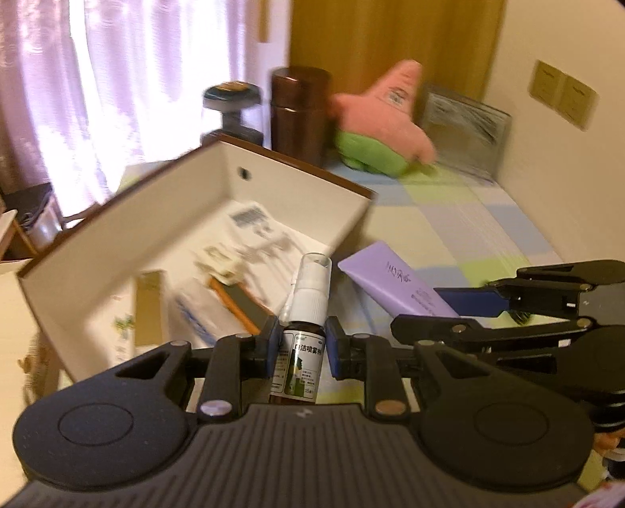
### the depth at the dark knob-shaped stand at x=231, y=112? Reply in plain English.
Estimated at 44.3 cm.

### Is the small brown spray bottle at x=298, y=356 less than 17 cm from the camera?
Yep

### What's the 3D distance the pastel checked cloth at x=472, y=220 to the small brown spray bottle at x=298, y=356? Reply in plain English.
About 49.6 cm, straight-line.

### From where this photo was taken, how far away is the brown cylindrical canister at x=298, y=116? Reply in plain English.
It's about 46.0 cm away.

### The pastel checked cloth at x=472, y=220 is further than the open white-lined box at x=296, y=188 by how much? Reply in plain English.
11.5 cm farther.

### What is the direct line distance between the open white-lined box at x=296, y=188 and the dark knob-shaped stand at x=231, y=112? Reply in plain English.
Roughly 19.4 cm.

